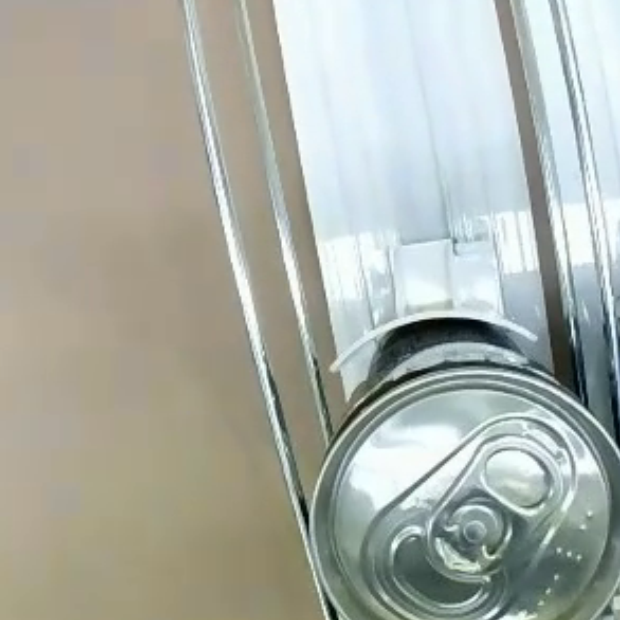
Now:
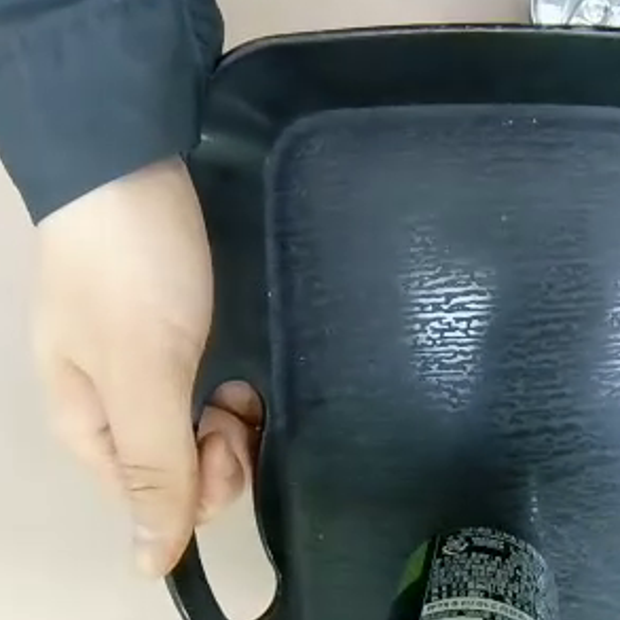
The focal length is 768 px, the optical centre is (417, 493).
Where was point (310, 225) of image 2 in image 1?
out of view
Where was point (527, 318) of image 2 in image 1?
out of view
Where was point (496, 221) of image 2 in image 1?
out of view
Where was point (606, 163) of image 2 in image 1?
out of view
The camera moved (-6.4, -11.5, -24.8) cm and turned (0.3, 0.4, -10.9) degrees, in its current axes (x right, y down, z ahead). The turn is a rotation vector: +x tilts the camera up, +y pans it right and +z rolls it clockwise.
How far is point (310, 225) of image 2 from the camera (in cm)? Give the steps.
Same point in image 1: out of view, so can't triangulate
Depth by eye ≈ 28.3 cm
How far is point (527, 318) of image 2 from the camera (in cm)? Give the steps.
Same point in image 1: out of view, so can't triangulate
Depth by eye ≈ 29.3 cm
